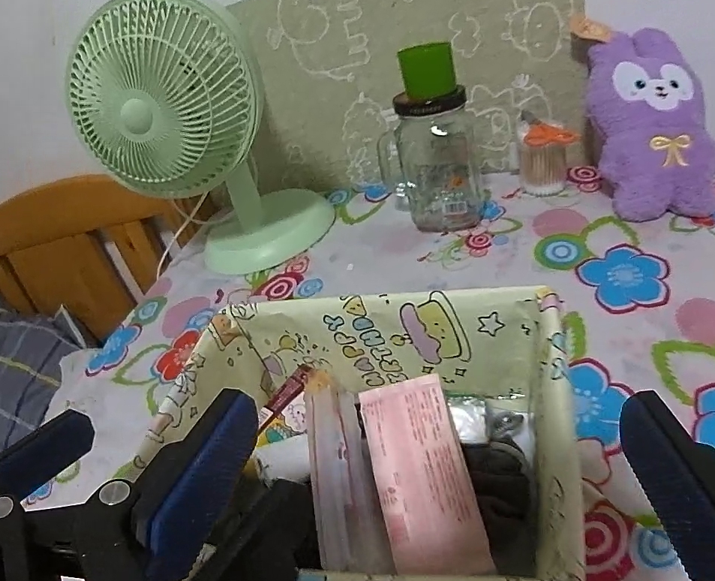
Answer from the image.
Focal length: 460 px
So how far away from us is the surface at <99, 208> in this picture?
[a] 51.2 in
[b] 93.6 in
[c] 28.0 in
c
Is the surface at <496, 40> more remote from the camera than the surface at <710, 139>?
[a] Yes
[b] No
a
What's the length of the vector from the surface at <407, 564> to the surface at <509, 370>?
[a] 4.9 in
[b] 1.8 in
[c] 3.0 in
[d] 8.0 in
a
